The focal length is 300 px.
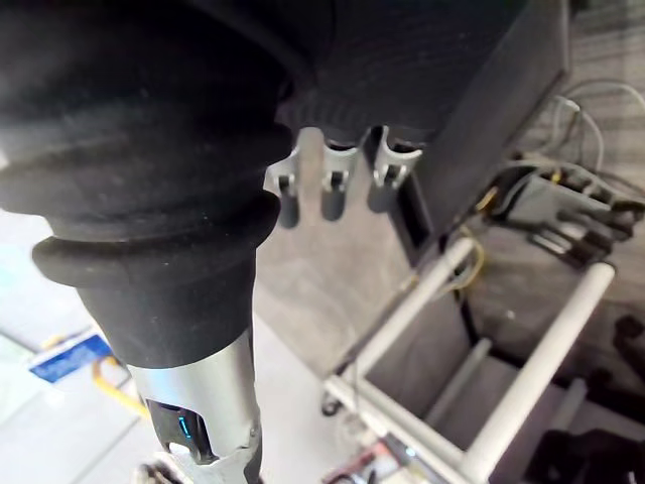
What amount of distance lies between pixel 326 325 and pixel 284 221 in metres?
0.10

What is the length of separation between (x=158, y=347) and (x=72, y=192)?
59 mm

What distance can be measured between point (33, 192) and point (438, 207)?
294 millimetres

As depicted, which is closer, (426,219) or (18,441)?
(426,219)

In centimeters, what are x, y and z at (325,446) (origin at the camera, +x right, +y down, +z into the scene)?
(4.8, 68.2, 108.2)

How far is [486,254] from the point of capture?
103.1cm

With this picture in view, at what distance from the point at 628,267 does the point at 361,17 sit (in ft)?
3.52

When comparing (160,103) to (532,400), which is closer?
(160,103)

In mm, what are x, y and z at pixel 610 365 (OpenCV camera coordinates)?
(1011, 379, 1010)

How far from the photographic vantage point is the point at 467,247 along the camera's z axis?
40.15 inches

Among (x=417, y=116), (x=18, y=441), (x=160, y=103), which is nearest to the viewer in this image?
(x=160, y=103)

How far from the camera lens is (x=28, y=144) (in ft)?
0.22

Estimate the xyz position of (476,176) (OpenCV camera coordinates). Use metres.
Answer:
(0.173, -0.080, 0.321)

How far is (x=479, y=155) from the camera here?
314 millimetres

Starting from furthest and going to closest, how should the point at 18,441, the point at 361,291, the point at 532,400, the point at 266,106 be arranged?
the point at 532,400 > the point at 18,441 > the point at 361,291 > the point at 266,106

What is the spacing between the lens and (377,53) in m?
0.10

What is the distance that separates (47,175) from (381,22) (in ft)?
0.31

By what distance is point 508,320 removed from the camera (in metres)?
1.17

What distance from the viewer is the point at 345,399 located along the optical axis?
2.939ft

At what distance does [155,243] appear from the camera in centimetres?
8.5

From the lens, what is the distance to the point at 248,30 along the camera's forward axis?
0.07 meters

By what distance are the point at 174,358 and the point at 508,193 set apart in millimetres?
906
